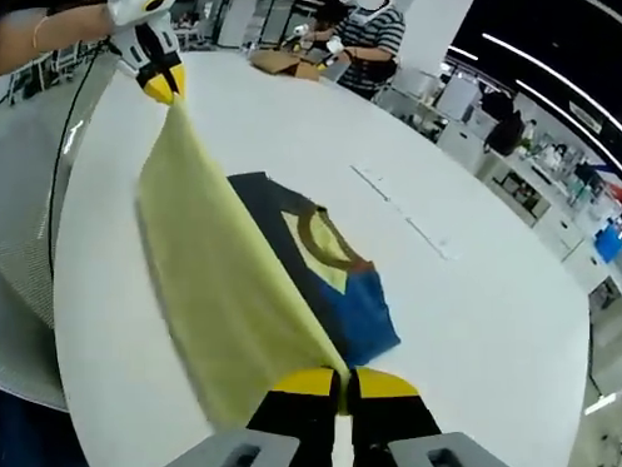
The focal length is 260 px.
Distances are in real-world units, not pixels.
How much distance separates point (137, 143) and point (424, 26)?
3346 millimetres

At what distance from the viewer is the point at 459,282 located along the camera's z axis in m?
0.388

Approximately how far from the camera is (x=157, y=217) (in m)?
0.251

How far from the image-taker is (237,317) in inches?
6.34

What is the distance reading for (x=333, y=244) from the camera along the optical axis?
14.08 inches

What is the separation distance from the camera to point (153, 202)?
0.857 ft

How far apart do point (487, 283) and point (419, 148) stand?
593mm

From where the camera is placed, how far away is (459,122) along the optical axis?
2.003 metres

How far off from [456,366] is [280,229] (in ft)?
0.936

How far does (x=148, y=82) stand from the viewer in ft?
0.727

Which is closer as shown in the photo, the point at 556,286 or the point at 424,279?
the point at 424,279

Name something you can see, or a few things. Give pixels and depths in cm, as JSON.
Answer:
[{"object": "cardboard box", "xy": [285, 63], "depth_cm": 109.1}, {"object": "striped shirt", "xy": [373, 38], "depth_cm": 115.8}]

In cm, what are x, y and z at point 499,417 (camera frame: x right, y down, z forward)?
(22.4, 22.7, 20.2)

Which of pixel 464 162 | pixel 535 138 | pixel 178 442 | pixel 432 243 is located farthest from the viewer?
pixel 535 138

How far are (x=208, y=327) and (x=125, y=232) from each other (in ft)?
0.652

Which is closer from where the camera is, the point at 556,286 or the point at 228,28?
the point at 556,286

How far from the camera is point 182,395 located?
178 millimetres

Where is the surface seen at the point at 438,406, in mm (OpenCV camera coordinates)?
(131, 185, 214)
